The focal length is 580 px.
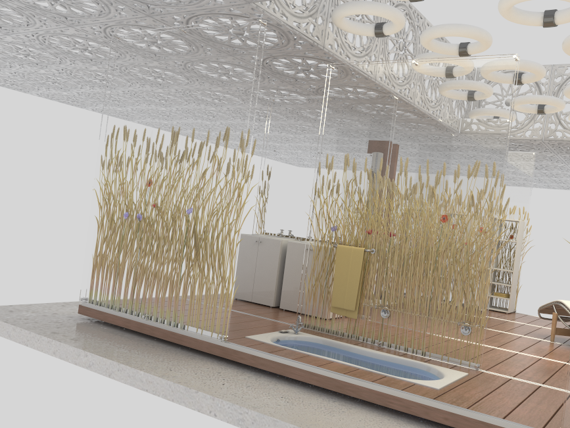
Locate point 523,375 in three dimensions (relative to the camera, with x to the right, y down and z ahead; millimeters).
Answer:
(1961, 1329, 4738)

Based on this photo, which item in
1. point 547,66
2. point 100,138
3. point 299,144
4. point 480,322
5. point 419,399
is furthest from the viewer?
point 547,66

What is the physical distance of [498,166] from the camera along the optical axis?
4.76 metres

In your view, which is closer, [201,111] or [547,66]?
[201,111]

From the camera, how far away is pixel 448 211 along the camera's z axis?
4960 millimetres

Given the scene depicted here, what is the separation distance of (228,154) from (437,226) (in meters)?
1.89

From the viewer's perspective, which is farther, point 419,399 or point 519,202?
point 519,202

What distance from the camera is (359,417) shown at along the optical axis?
369 centimetres

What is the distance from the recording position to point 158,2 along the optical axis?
17.1 feet

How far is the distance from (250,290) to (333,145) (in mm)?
2214

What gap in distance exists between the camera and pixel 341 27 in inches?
229

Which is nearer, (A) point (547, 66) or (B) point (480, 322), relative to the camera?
(B) point (480, 322)

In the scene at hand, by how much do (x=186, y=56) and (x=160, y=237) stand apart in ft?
5.23

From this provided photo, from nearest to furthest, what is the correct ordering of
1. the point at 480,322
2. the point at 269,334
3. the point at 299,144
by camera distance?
the point at 480,322 → the point at 269,334 → the point at 299,144

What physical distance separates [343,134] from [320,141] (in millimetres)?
257

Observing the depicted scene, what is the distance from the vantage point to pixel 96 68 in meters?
8.18

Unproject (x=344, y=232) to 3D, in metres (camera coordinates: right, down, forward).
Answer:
(0.57, 0.17, 5.50)

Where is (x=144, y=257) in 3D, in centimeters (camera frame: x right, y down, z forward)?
(-124, 39, 519)

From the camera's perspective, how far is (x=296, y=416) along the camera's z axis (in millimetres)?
3577

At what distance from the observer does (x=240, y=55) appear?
4754 millimetres

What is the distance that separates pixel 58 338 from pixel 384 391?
2708 mm

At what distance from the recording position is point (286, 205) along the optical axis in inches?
291

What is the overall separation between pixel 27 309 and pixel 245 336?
2.37 m
